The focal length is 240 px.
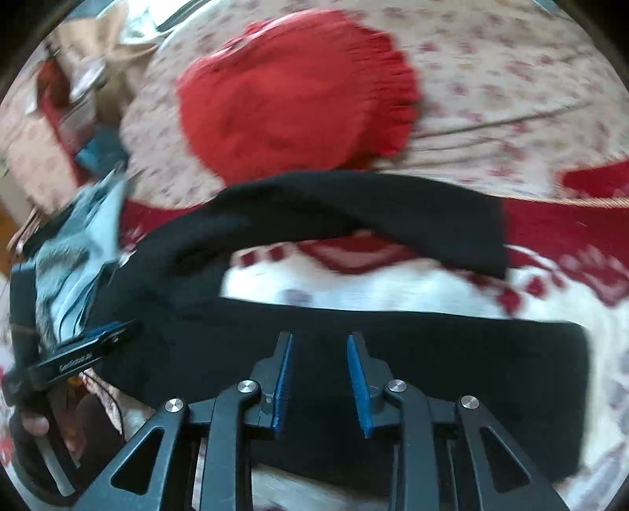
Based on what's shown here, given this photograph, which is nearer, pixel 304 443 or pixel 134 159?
pixel 304 443

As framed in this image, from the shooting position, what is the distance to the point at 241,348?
16.7cm

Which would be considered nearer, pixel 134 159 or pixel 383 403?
pixel 383 403

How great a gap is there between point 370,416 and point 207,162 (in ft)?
1.505

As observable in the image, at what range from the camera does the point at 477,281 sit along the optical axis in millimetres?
153

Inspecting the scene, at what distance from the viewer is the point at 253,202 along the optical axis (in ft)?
0.743

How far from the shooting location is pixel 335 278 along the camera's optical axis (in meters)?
0.197

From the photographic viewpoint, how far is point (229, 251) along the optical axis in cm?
24.9

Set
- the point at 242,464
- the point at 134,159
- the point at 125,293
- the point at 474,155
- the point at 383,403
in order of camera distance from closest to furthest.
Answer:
the point at 242,464, the point at 383,403, the point at 125,293, the point at 474,155, the point at 134,159

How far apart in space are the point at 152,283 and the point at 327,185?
0.224 metres

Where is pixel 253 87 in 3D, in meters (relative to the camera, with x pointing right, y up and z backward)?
(-0.088, 0.268, -0.253)

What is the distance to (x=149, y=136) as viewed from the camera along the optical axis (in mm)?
522

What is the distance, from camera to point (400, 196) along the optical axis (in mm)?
177

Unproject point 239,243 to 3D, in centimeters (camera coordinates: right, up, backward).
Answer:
(-8.1, 3.7, -24.5)

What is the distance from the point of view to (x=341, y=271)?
201mm

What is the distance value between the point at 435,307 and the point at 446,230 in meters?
0.065

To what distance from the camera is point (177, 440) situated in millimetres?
51

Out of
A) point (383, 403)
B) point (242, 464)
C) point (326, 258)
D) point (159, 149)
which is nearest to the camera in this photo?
point (242, 464)

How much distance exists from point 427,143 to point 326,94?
0.575 feet

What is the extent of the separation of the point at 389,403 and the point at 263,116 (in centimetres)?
35.7

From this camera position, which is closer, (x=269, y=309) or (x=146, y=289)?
(x=269, y=309)

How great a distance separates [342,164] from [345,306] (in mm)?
241

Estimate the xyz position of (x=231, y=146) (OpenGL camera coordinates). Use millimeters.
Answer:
(-137, 213, -329)
